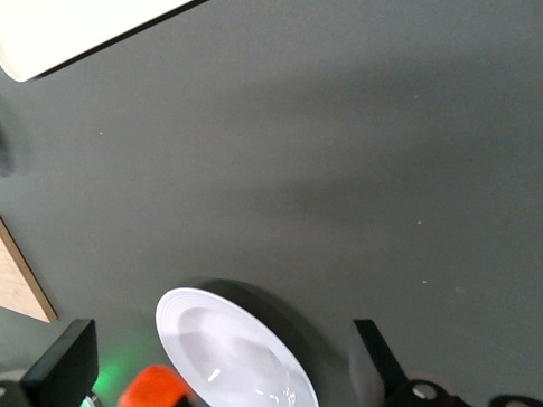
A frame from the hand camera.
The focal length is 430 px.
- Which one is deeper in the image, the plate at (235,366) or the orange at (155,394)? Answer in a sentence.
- I think the plate.
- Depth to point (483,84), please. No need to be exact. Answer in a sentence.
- It's roughly 0.25 metres from the lens.
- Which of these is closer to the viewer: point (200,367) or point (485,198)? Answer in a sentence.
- Point (485,198) is nearer the lens.
